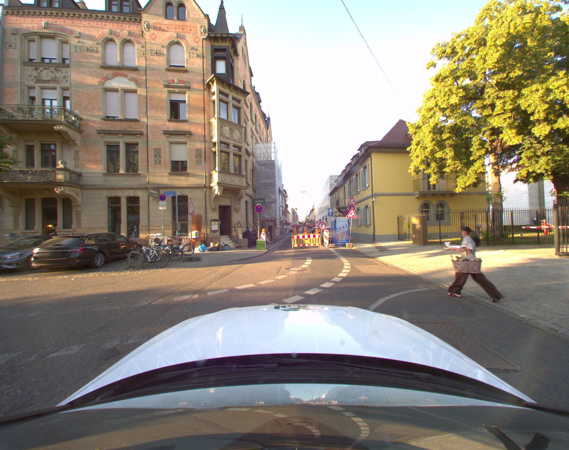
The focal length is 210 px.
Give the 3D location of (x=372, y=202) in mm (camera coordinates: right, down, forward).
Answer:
(7415, -1846, 18836)

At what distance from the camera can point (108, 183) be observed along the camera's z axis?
14.7 meters

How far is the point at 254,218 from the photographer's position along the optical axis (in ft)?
76.0

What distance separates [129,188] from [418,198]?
22.7m

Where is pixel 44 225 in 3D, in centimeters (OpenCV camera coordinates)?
(-1657, 14, 1445)

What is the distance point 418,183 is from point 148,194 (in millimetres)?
21397

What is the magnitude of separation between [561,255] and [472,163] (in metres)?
7.83

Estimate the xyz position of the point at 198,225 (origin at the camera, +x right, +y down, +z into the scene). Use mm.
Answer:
(-6350, 127, 15058)

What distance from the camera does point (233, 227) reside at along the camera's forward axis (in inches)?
658

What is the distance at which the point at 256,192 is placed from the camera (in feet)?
74.1

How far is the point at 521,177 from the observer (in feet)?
49.0

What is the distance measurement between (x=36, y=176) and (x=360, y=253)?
2025 centimetres

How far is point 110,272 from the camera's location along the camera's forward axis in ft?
26.4

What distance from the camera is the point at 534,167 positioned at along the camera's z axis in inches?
493

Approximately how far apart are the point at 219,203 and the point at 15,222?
42.4 feet

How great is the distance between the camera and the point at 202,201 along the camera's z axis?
1524cm

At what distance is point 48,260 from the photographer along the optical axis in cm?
807

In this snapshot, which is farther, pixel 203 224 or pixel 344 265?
pixel 203 224

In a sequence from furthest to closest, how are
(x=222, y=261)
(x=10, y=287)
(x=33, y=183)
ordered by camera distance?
(x=33, y=183), (x=222, y=261), (x=10, y=287)

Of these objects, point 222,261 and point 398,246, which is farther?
point 398,246

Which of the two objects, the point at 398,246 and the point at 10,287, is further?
the point at 398,246

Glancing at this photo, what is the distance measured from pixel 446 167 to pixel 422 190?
13.3 ft

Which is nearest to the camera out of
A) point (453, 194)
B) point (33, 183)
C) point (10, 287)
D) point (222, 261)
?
point (10, 287)
